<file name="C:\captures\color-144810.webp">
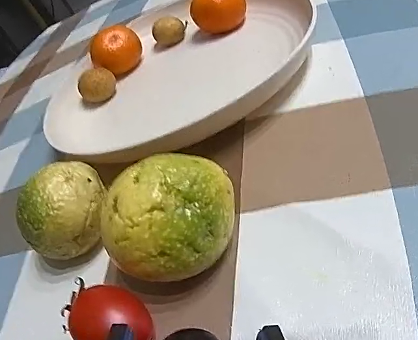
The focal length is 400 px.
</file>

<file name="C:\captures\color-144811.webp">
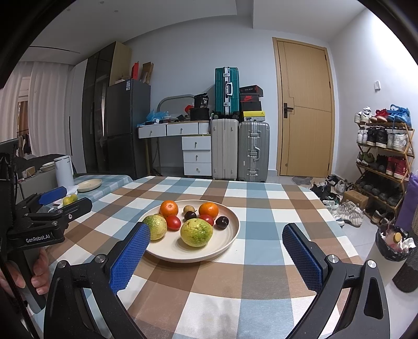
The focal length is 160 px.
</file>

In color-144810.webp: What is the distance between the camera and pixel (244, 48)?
About 10.6 in
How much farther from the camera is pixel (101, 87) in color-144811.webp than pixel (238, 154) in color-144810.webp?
62.6 in
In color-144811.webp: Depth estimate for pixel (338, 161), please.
About 89.4 in
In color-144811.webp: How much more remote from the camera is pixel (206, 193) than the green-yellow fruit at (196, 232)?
About 10.0 in
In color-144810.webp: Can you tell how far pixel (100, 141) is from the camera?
About 10.1 in
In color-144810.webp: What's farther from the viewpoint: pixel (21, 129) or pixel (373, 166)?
Pixel (21, 129)
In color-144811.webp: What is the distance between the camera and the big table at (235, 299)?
About 6.2 in
